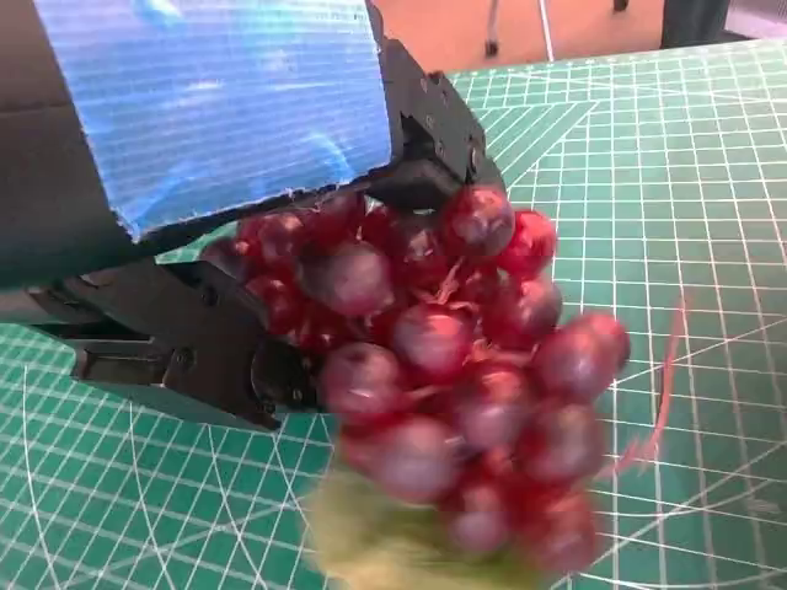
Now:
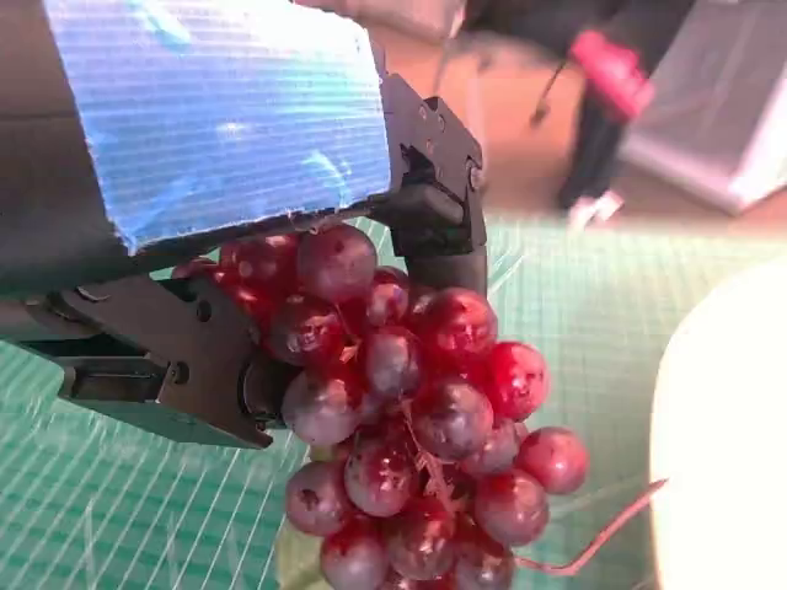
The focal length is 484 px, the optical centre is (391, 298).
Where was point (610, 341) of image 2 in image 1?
[736, 164]
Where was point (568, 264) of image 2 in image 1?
[673, 88]
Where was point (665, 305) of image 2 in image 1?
out of view
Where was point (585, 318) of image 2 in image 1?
[699, 144]
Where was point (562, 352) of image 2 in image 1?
[668, 183]
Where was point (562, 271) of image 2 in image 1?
[664, 96]
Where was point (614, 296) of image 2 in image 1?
[739, 114]
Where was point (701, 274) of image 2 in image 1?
out of view
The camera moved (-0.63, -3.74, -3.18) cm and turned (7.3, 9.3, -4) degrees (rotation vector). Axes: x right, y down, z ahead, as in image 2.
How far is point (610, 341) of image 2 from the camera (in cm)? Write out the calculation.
Match in image 1: (736, 164)
Lens distortion: small
Corrected for the turn = (736, 164) rotated by (-7.3, -9.3, 4) degrees = (628, 257)
Parallax in y = 257 − 341 = -84 px
Pixels from centre = 257 − 298 = -41 px
Depth = (focal length × move down − pixels from centre × move ahead) / parallax = (484 × (-3.74) − (-41) × (-3.18)) / (-84) = (-1810.16 − 130.38) / (-84) = -1940.54 / (-84) = 23.1 cm
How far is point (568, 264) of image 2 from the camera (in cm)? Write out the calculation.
Match in image 1: (673, 88)
Lens distortion: small
Corrected for the turn = (673, 88) rotated by (-7.3, -9.3, 4) degrees = (577, 185)
Parallax in y = 185 − 264 = -79 px
Pixels from centre = 185 − 298 = -113 px
Depth = (focal length × move down − pixels from centre × move ahead) / parallax = (484 × (-3.74) − (-113) × (-3.18)) / (-79) = (-1810.16 − 359.34) / (-79) = -2169.5 / (-79) = 27.5 cm
